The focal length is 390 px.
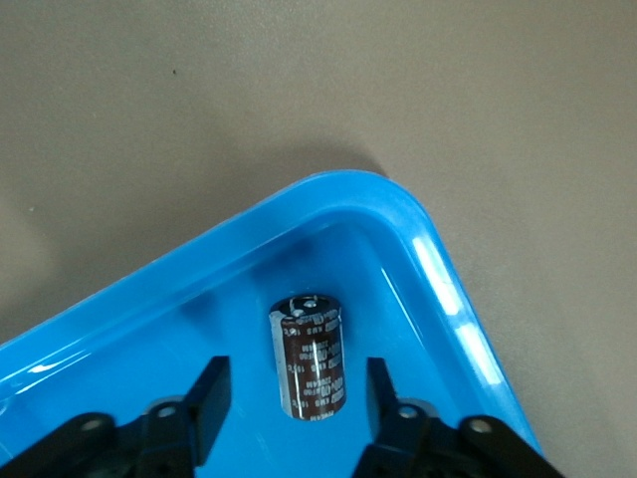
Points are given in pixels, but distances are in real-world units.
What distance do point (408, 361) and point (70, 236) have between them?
169mm

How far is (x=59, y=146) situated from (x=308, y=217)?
4.60 inches

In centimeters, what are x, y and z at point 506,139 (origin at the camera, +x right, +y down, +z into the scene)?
(7.8, -4.4, 16.3)

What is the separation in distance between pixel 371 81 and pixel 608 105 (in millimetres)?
99

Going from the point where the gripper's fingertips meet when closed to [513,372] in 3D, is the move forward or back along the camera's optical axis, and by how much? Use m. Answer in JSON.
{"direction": "forward", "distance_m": 0.024}

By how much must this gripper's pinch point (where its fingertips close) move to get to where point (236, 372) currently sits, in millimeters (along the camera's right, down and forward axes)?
(-31, 1, 24)

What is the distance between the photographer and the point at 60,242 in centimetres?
17.6

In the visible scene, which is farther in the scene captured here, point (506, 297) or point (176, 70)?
point (506, 297)

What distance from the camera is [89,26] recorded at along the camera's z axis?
0.15 metres

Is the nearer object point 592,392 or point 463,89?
point 463,89

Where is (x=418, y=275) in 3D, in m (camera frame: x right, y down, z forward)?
(0.037, 0.012, 0.146)

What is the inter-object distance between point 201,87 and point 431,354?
0.514 ft

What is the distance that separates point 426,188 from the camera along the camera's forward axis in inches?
6.61

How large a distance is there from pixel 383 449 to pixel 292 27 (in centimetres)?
15.2

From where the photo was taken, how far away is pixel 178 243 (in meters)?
0.17

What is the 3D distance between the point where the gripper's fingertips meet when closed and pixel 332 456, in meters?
0.06

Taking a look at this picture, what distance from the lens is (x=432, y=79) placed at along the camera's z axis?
6.20 inches

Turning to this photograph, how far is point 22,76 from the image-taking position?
0.16 meters

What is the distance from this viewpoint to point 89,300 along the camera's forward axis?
0.15m

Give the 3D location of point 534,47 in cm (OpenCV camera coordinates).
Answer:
(8.6, -7.9, 15.4)

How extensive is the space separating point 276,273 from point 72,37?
0.421ft

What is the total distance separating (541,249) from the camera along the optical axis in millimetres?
173

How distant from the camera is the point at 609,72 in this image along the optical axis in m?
0.16

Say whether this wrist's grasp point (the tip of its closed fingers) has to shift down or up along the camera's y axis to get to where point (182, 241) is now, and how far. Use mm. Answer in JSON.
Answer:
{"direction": "up", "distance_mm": 63}
